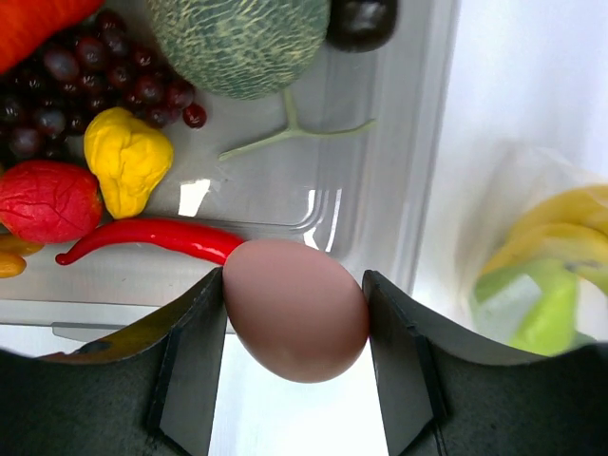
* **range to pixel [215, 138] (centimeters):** 32.4
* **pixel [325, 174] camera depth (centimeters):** 34.2
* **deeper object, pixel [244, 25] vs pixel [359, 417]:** pixel [359, 417]
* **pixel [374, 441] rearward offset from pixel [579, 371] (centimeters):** 36.7
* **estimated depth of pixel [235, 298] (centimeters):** 12.9
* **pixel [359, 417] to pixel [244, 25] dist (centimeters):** 38.3
